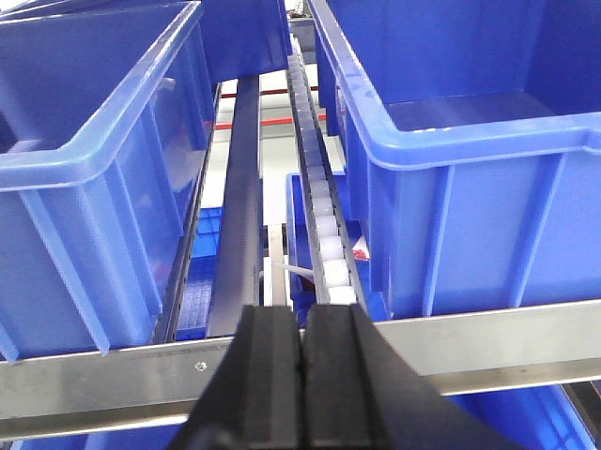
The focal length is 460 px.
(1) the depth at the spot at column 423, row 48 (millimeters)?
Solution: 691 mm.
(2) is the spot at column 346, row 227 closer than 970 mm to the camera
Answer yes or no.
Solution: Yes.
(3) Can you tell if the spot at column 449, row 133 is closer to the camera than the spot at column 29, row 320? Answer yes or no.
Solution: Yes.
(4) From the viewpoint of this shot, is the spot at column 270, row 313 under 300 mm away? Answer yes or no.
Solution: Yes.
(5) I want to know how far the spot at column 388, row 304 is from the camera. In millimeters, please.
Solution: 363 mm.
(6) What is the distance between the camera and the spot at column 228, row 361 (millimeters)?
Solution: 90 mm.
